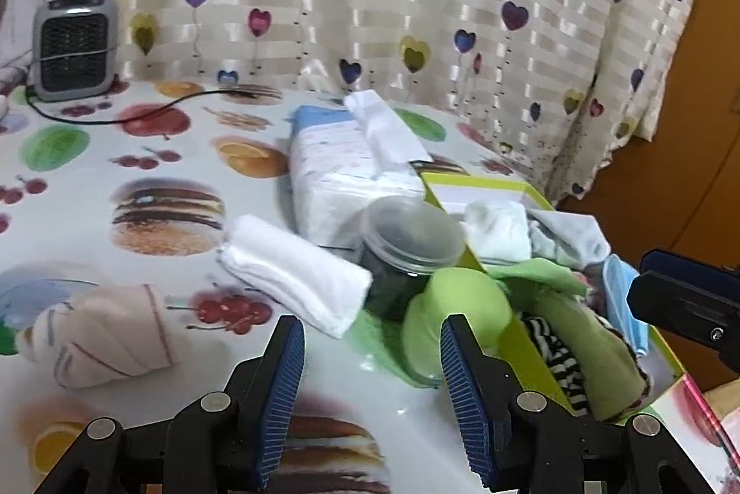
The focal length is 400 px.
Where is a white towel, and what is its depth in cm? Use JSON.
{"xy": [319, 286], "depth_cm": 24.5}
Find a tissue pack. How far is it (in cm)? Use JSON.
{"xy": [333, 164], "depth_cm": 28.5}
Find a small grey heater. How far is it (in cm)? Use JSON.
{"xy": [75, 27], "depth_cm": 33.9}
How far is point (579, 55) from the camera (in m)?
0.829
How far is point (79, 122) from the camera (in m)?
0.356
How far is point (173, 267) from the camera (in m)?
0.248
